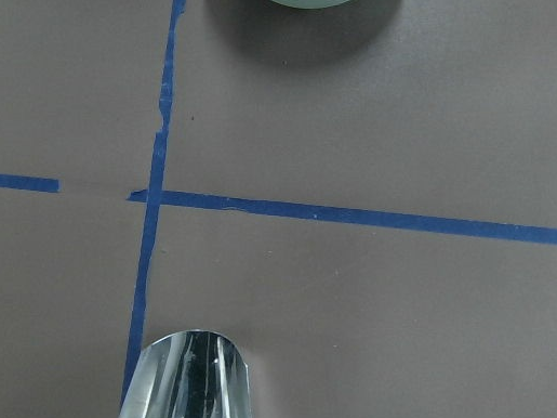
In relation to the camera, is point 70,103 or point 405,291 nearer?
point 405,291

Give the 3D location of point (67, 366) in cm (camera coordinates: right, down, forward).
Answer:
(-15.0, 11.2, 34.6)

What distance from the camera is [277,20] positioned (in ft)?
1.153

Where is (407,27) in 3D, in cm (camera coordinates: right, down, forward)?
(8.6, -12.1, 34.2)

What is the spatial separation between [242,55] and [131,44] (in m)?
0.082

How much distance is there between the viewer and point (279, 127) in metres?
0.345

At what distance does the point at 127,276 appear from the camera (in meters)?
0.347

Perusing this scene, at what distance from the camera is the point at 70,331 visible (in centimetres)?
34.8

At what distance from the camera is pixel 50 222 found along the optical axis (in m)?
0.356

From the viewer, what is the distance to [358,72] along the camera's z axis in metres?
0.343

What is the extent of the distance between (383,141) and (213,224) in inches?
5.02

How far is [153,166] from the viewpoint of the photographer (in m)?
0.352

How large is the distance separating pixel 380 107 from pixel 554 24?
122 millimetres

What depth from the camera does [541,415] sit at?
31.5 centimetres

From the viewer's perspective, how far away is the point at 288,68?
13.69 inches

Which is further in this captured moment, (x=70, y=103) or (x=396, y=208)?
(x=70, y=103)

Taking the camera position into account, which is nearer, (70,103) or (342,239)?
(342,239)

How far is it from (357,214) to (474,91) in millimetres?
110

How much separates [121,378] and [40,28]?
0.862 ft

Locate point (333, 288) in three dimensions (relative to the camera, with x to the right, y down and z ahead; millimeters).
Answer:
(37, 53, 333)

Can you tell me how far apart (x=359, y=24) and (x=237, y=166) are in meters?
0.127
